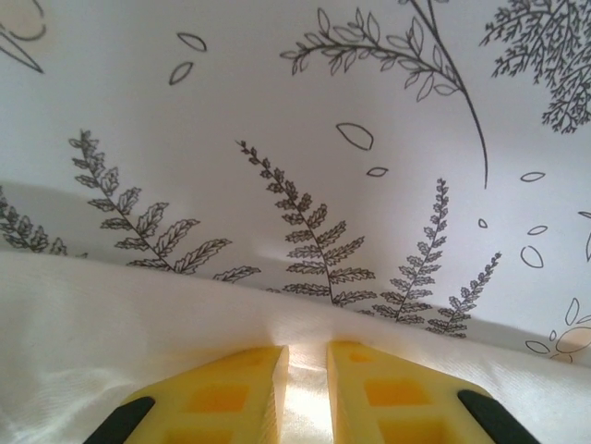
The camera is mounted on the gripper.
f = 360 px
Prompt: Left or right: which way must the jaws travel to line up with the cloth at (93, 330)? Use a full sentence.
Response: The cloth at (93, 330) is positioned to the gripper's left.

